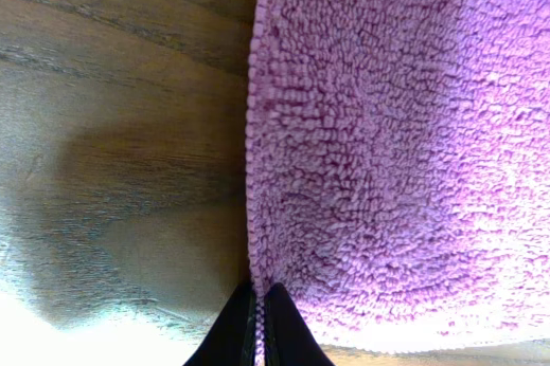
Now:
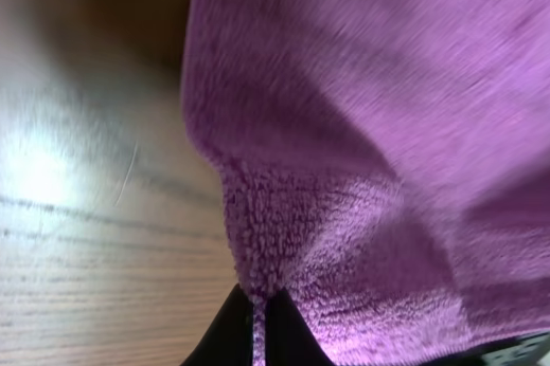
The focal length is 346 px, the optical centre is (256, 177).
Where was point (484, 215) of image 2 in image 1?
out of view
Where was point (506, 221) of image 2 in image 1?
out of view
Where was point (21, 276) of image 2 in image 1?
out of view
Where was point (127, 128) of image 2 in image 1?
[133, 263]
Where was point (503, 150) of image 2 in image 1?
out of view
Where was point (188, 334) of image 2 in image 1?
out of view
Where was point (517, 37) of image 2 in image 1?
out of view
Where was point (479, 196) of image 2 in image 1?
out of view
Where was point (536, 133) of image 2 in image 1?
out of view
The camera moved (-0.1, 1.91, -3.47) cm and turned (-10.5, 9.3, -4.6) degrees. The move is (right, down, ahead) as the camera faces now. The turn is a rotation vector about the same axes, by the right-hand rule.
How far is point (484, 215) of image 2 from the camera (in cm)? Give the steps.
Same point in image 1: out of view, so can't triangulate
Depth: about 20.3 cm
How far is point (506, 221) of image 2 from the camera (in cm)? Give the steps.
Same point in image 1: out of view, so can't triangulate
Depth: about 20.5 cm
